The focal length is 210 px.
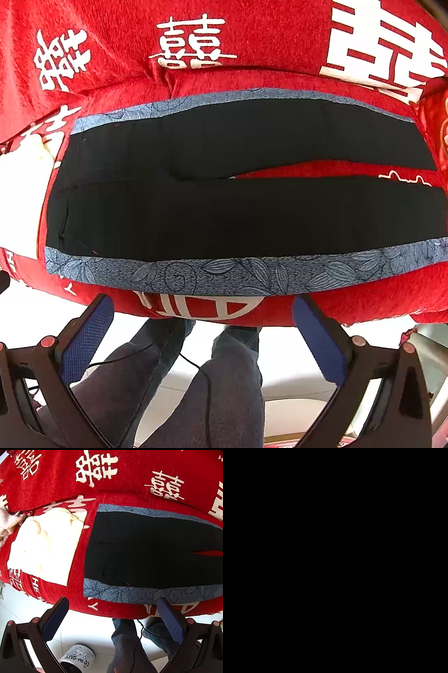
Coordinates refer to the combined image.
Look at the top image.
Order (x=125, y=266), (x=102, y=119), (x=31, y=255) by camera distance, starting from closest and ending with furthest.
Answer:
(x=125, y=266) → (x=102, y=119) → (x=31, y=255)

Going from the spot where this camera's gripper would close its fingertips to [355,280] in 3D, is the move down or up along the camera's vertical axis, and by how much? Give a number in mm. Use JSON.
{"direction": "down", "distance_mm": 36}

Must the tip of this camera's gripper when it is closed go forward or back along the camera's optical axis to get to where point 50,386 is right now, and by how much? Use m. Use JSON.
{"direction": "back", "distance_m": 0.092}

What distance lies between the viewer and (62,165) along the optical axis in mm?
245

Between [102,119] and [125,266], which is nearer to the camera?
[125,266]

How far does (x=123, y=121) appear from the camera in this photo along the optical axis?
255 millimetres

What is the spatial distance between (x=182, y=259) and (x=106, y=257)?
90 millimetres

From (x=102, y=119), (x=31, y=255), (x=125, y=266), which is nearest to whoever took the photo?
(x=125, y=266)

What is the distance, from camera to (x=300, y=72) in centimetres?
36.1

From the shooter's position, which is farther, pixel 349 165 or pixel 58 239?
pixel 349 165

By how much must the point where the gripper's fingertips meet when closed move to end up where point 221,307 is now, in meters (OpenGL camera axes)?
(0.008, -0.090, -0.198)

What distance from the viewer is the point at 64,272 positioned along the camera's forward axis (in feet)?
0.699

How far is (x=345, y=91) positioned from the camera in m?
0.348

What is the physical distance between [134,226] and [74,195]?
0.109m

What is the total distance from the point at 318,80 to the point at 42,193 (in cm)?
68.5

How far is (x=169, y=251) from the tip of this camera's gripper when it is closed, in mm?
99

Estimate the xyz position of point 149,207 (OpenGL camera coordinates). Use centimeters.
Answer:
(-8.1, 1.9, -22.1)

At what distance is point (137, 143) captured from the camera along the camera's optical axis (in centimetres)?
24.4

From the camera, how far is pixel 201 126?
0.262m

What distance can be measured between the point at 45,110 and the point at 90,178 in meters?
0.484

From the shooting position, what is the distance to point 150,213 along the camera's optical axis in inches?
8.64

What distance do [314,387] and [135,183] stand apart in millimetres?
1007

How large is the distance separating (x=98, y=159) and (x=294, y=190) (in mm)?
256

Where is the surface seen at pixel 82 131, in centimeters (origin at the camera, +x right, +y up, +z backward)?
(-21.5, 15.1, -25.5)

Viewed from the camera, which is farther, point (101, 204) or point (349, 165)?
point (349, 165)

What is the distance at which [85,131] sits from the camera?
0.833 ft

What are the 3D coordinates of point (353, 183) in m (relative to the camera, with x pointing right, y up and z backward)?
(0.206, 0.065, -0.288)
